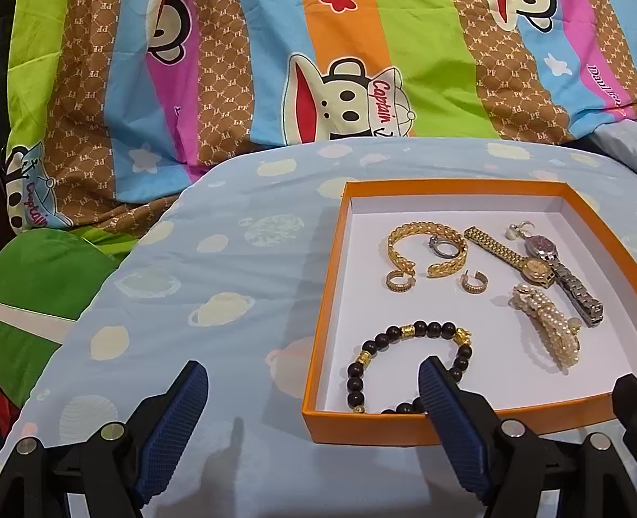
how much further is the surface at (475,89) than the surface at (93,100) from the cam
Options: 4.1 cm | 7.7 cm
7.7 cm
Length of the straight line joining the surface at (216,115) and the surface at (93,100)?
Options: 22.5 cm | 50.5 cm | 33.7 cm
22.5 cm
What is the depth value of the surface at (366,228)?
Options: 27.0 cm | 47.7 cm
27.0 cm
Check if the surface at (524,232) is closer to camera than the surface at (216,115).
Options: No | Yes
Yes
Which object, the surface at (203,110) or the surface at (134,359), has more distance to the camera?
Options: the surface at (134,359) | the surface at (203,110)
the surface at (203,110)
